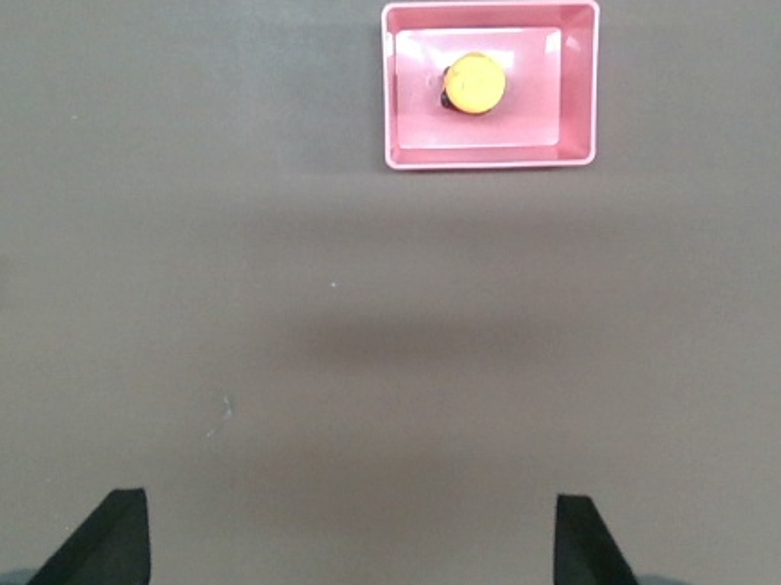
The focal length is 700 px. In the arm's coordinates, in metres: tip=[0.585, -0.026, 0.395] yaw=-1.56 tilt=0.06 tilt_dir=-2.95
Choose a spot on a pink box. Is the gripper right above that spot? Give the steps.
Pink box: at (545, 42)
Going straight down, the gripper lands at: (379, 246)
Error right in the image ≈ 0.129 m
Error up in the image ≈ 0.156 m
Image right, in the arm's axes = (cos(yaw), sin(yaw)) = (cos(-1.56), sin(-1.56)) = (0.011, -1.000)
Image up, in the arm's axes = (-sin(yaw), cos(yaw)) = (1.000, 0.011)
Move = error right · image right + error up · image up = 0.129 · (0.011, -1.000) + 0.156 · (1.000, 0.011) = (0.157, -0.127) m
New position = tip + move = (0.585, -0.026) + (0.157, -0.127) = (0.742, -0.153) m
Length of the move = √(0.157² + (-0.127)²) = 0.202 m
Lined up (within 0.02 m)? 0.202 ≥ 0.02, so no
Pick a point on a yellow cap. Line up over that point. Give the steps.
Yellow cap: at (473, 79)
Going straight down, the gripper lands at: (379, 246)
Error right in the image ≈ 0.065 m
Error up in the image ≈ 0.122 m
Image right, in the arm's axes = (cos(yaw), sin(yaw)) = (cos(-1.56), sin(-1.56)) = (0.011, -1.000)
Image up, in the arm's axes = (-sin(yaw), cos(yaw)) = (1.000, 0.011)
Move = error right · image right + error up · image up = 0.065 · (0.011, -1.000) + 0.122 · (1.000, 0.011) = (0.123, -0.064) m
New position = tip + move = (0.585, -0.026) + (0.123, -0.064) = (0.708, -0.090) m
Length of the move = √(0.123² + (-0.064)²) = 0.139 m
Lined up to begin with (within 0.02 m)? 0.139 ≥ 0.02, so no
